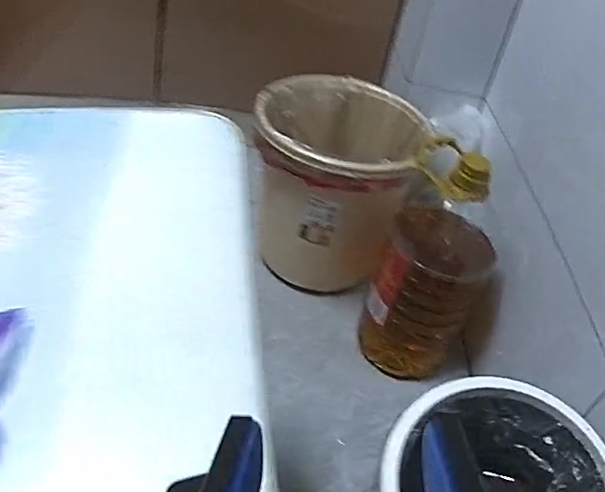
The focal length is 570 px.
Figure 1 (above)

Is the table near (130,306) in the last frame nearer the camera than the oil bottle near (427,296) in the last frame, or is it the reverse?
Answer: the table
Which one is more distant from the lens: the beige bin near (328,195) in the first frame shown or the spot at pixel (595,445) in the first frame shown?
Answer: the beige bin near (328,195) in the first frame shown
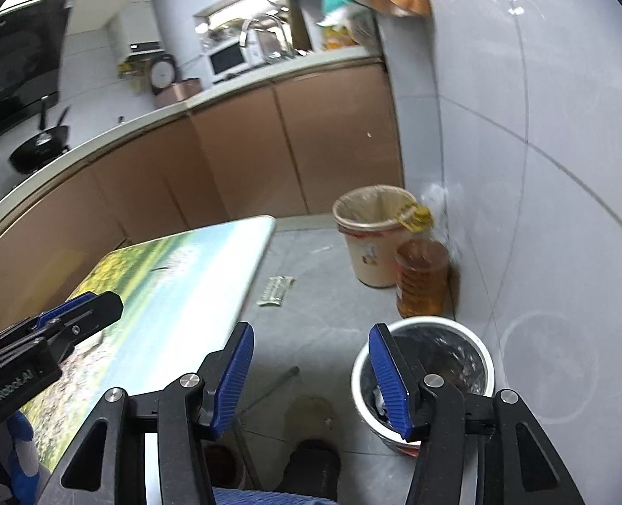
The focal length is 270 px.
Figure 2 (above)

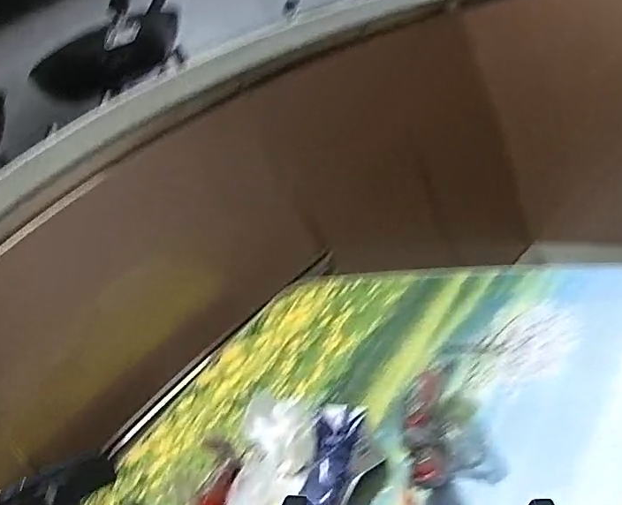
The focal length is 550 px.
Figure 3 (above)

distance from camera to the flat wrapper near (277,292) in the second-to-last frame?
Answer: 101.4 centimetres
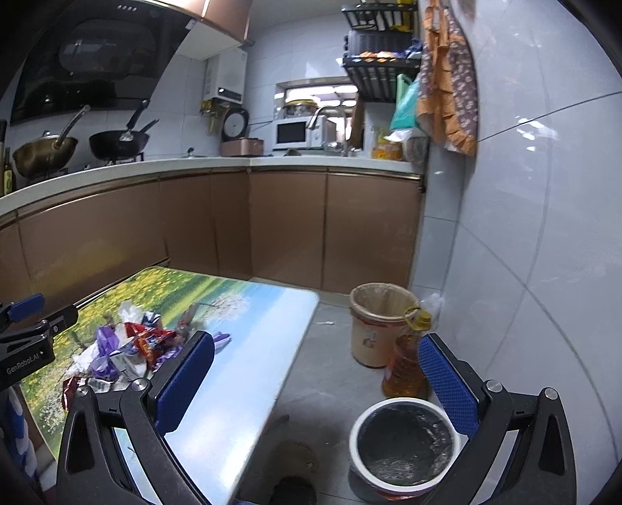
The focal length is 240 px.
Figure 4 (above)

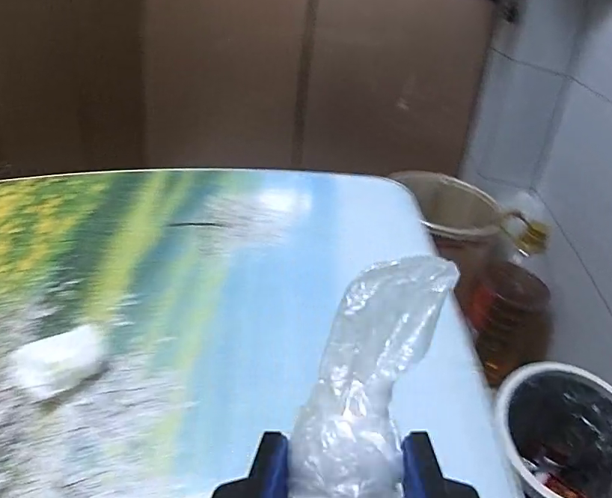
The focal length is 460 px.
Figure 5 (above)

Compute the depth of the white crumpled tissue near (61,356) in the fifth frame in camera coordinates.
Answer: 26.7 centimetres
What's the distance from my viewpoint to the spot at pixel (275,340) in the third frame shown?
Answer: 64.3 centimetres
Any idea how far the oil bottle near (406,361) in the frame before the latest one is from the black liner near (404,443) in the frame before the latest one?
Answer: 26.5 centimetres
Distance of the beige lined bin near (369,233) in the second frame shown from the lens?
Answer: 75.2 centimetres
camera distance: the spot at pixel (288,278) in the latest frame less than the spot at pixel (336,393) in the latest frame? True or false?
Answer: false
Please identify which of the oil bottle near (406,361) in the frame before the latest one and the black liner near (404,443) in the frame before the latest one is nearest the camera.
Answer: the black liner
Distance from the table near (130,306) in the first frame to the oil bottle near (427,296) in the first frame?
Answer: 51.5 centimetres
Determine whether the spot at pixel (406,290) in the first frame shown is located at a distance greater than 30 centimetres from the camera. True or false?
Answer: true
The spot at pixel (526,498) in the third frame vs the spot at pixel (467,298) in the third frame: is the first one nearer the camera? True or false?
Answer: true
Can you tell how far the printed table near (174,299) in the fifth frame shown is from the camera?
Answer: 34.7 centimetres
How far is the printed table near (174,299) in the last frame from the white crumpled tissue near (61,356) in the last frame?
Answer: 10.4 centimetres
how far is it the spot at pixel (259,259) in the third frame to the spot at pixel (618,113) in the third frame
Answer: 77.8 centimetres
